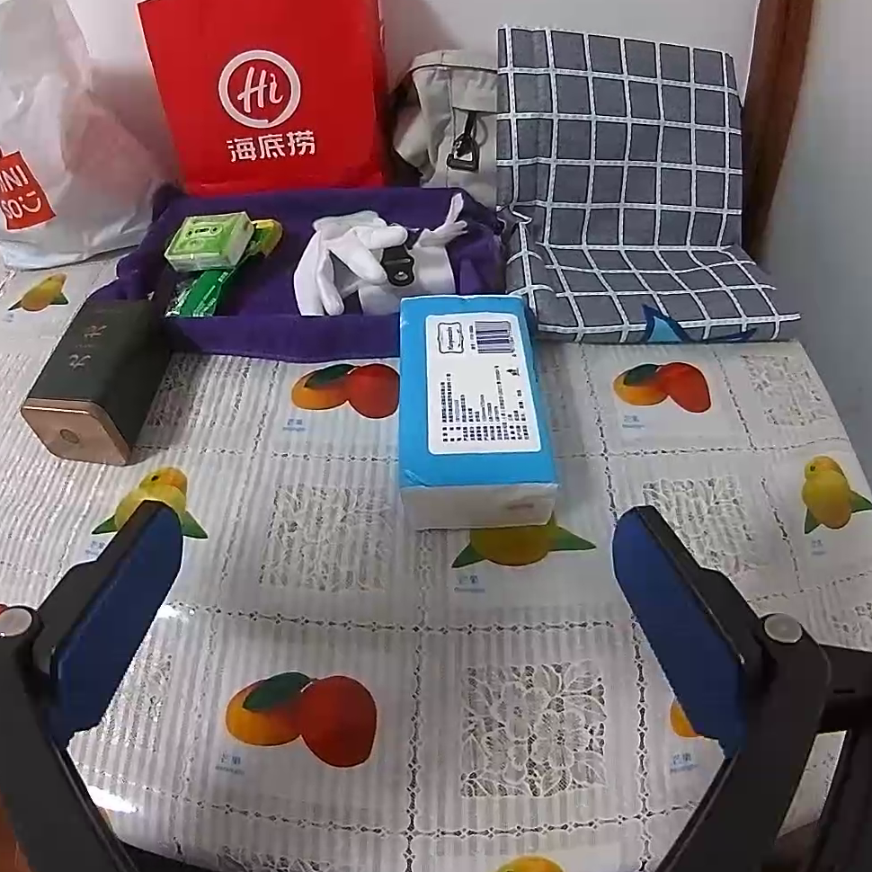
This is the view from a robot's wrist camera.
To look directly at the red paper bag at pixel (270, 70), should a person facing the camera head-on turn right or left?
right
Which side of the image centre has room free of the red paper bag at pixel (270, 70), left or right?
right
